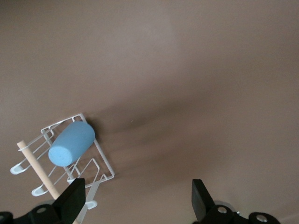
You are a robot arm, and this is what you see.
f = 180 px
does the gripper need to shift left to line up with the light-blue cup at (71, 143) Yes
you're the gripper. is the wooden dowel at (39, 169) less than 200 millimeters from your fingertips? No
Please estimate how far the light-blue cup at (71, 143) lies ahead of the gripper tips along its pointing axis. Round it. 0.23 meters from the fingertips.
